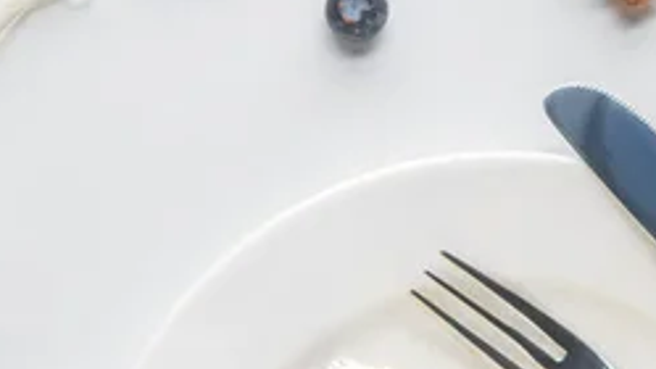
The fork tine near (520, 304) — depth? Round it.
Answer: About 71 cm.
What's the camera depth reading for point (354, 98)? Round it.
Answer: About 73 cm.
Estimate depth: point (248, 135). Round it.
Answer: About 73 cm.
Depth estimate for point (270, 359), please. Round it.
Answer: About 71 cm.
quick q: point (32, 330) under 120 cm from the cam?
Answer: Yes.
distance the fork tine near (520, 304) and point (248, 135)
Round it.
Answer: About 8 cm.
